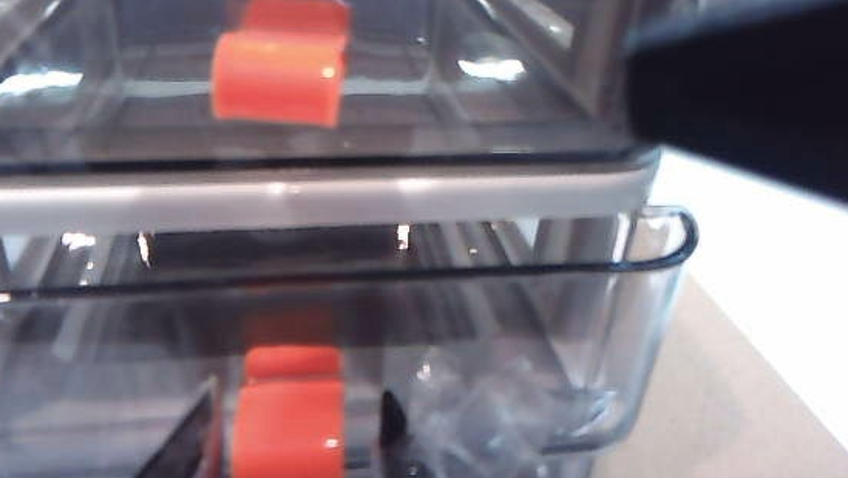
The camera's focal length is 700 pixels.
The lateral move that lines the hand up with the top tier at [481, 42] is 1 in to the right.
